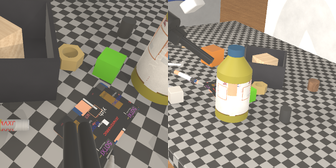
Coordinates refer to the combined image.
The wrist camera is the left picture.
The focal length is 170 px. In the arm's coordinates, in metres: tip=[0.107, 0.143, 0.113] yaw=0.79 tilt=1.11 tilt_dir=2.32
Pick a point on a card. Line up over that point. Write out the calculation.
Card: at (102, 117)
Spot straight below the gripper: (68, 154)
Error right in the image ~ 0.036 m
Error up in the image ~ 0.038 m
Image right, in the arm's axes = (cos(yaw), sin(yaw)) = (cos(0.79), sin(0.79)) = (0.704, 0.710)
Image up, in the arm's axes = (-sin(yaw), cos(yaw)) = (-0.710, 0.704)
Move = error right * image right + error up * image up = 0.036 * (0.704, 0.710) + 0.038 * (-0.710, 0.704) = (-0.002, 0.052) m
Goal = tip + move = (0.107, 0.143) + (-0.002, 0.052) = (0.105, 0.195) m
Distance to move = sqrt((-0.002)**2 + 0.052**2) = 0.052 m
Lined up to begin with (within 0.02 m)? 0.052 >= 0.02, so no
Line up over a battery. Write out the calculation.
Battery: at (3, 125)
Spot straight below the gripper: (68, 154)
Error right in the image ~ -0.059 m
Error up in the image ~ 0.020 m
Image right, in the arm's axes = (cos(yaw), sin(yaw)) = (cos(0.79), sin(0.79)) = (0.704, 0.710)
Image up, in the arm's axes = (-sin(yaw), cos(yaw)) = (-0.710, 0.704)
Move = error right * image right + error up * image up = -0.059 * (0.704, 0.710) + 0.020 * (-0.710, 0.704) = (-0.056, -0.028) m
Goal = tip + move = (0.107, 0.143) + (-0.056, -0.028) = (0.051, 0.115) m
Distance to move = sqrt((-0.056)**2 + (-0.028)**2) = 0.063 m
Lined up to begin with (within 0.02 m)? 0.063 >= 0.02, so no
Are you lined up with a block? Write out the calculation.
Block: at (109, 64)
Spot straight below the gripper: (68, 154)
Error right in the image ~ 0.044 m
Error up in the image ~ 0.093 m
Image right, in the arm's axes = (cos(yaw), sin(yaw)) = (cos(0.79), sin(0.79)) = (0.704, 0.710)
Image up, in the arm's axes = (-sin(yaw), cos(yaw)) = (-0.710, 0.704)
Move = error right * image right + error up * image up = 0.044 * (0.704, 0.710) + 0.093 * (-0.710, 0.704) = (-0.035, 0.097) m
Goal = tip + move = (0.107, 0.143) + (-0.035, 0.097) = (0.072, 0.240) m
Distance to move = sqrt((-0.035)**2 + 0.097**2) = 0.103 m
Lined up (within 0.02 m)? 0.103 >= 0.02, so no
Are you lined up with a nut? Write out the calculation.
Nut: at (70, 53)
Spot straight below the gripper: (68, 154)
Error right in the image ~ 0.003 m
Error up in the image ~ 0.130 m
Image right, in the arm's axes = (cos(yaw), sin(yaw)) = (cos(0.79), sin(0.79)) = (0.704, 0.710)
Image up, in the arm's axes = (-sin(yaw), cos(yaw)) = (-0.710, 0.704)
Move = error right * image right + error up * image up = 0.003 * (0.704, 0.710) + 0.130 * (-0.710, 0.704) = (-0.090, 0.094) m
Goal = tip + move = (0.107, 0.143) + (-0.090, 0.094) = (0.017, 0.237) m
Distance to move = sqrt((-0.090)**2 + 0.094**2) = 0.130 m
Lined up (within 0.02 m)? 0.130 >= 0.02, so no
